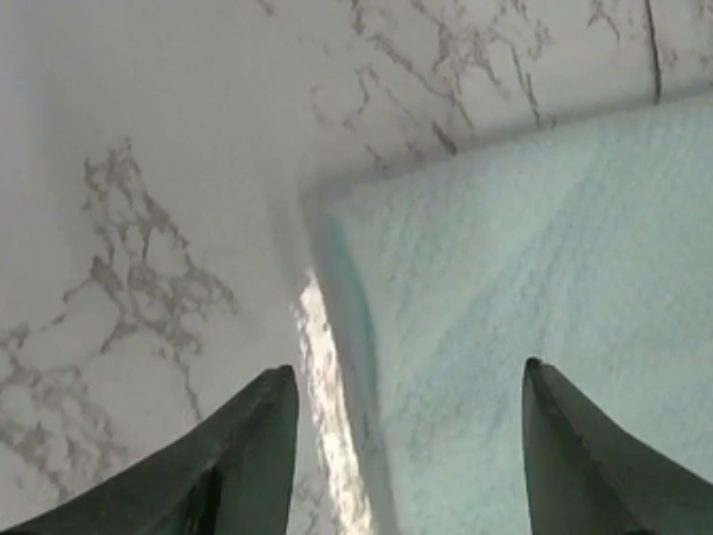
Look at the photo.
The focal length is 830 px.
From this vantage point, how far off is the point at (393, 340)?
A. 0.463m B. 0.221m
B

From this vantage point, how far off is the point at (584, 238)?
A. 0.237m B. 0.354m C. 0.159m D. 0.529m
A

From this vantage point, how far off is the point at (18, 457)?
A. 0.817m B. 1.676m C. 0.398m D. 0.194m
D

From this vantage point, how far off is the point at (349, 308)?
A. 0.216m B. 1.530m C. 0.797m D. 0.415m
A

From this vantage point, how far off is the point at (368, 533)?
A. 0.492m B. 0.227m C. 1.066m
B

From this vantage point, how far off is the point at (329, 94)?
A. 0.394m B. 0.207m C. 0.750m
B

